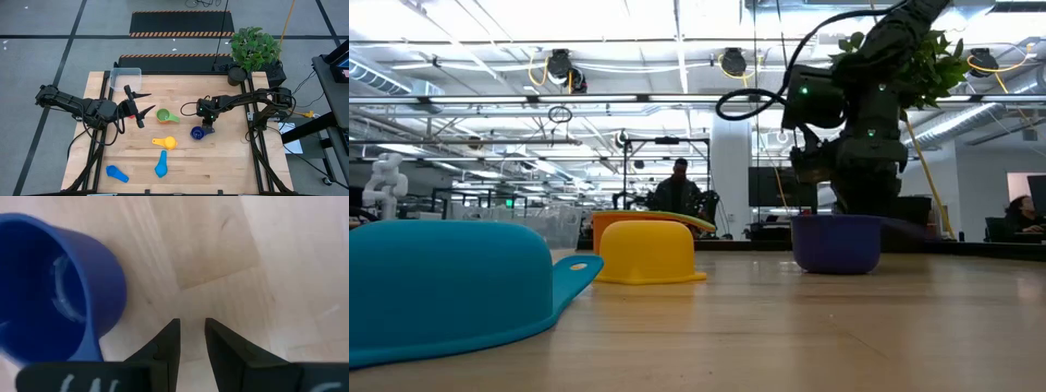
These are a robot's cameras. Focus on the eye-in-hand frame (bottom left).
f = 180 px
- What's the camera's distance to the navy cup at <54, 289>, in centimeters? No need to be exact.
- 12 centimetres
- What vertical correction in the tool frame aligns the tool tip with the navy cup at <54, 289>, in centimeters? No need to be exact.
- 2 centimetres up
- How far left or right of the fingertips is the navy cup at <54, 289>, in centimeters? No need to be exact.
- 9 centimetres to the left
